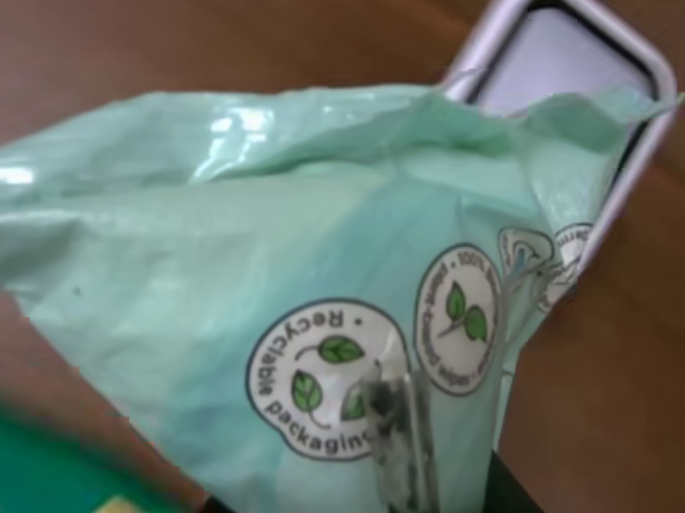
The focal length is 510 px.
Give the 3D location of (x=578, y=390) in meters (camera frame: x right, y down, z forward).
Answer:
(0.127, 0.072, 0.264)

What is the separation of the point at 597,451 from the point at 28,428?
0.261 meters

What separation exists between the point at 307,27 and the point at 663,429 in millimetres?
298

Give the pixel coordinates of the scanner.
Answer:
[565, 62]

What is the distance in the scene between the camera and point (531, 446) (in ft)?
0.821

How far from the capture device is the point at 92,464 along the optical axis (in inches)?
7.39

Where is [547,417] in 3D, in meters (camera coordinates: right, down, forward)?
(0.106, 0.084, 0.256)

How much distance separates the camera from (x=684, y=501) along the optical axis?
0.874ft

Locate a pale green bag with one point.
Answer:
[238, 265]

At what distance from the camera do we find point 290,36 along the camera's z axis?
0.265 meters

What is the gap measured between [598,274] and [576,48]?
0.138 metres

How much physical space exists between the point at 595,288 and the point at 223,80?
0.760ft

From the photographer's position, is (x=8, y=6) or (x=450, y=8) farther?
(x=450, y=8)

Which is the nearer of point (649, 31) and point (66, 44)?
point (66, 44)

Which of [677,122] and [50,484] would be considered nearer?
[50,484]

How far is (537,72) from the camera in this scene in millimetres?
199

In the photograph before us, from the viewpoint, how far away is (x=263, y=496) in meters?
0.063

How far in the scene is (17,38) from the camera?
0.756ft

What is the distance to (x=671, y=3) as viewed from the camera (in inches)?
9.38
